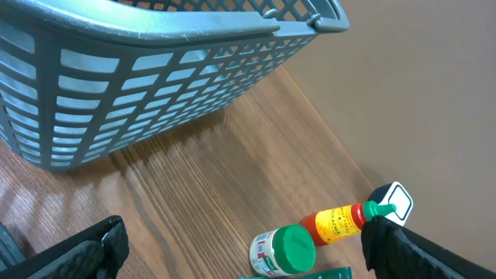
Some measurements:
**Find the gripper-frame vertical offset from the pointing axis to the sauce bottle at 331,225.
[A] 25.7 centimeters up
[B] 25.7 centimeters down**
B

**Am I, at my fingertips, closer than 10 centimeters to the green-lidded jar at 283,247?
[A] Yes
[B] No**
B

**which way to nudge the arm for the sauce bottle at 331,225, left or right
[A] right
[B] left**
A

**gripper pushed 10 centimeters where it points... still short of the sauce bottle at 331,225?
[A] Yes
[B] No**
A

